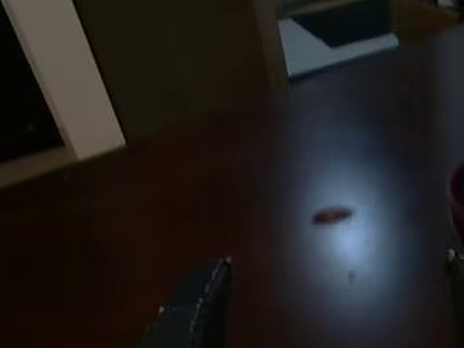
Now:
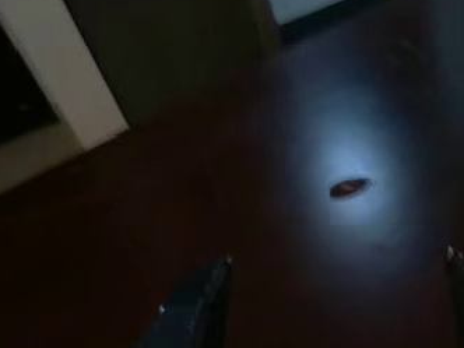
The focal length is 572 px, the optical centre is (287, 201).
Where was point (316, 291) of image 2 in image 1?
[289, 308]
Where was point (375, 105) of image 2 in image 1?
[368, 143]
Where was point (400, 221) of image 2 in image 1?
[380, 250]
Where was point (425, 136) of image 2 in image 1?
[413, 175]
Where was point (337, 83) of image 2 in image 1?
[334, 120]
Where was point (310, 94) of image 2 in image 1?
[308, 128]
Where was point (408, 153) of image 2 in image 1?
[395, 188]
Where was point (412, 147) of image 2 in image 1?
[400, 184]
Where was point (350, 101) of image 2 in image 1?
[344, 137]
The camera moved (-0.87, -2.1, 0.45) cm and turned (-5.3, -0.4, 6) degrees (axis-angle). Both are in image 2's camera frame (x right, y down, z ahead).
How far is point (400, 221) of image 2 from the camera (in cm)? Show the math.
Match in image 1: (380, 250)
Lens distortion: small
Corrected for the turn = (380, 250) rotated by (5.3, 0.4, -6) degrees = (386, 187)
Shift in y = 187 - 221 = -34 px
Pixels from centre = 187 - 201 = -14 px
Depth = (focal length · move down - pixels from centre · move ahead) / shift = (572 · (-2.1) - (-14) · 0.45) / (-34) = (-1201.2 - (-6.3)) / (-34) = -1194.9 / (-34) = 35.1 cm
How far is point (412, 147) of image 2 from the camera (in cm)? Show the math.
Match in image 1: (400, 184)
Lens distortion: small
Corrected for the turn = (400, 184) rotated by (5.3, 0.4, -6) degrees = (400, 119)
Shift in y = 119 - 147 = -28 px
Pixels from centre = 119 - 201 = -82 px
Depth = (focal length · move down - pixels from centre · move ahead) / shift = (572 · (-2.1) - (-82) · 0.45) / (-28) = (-1201.2 - (-36.9)) / (-28) = -1164.3 / (-28) = 41.6 cm
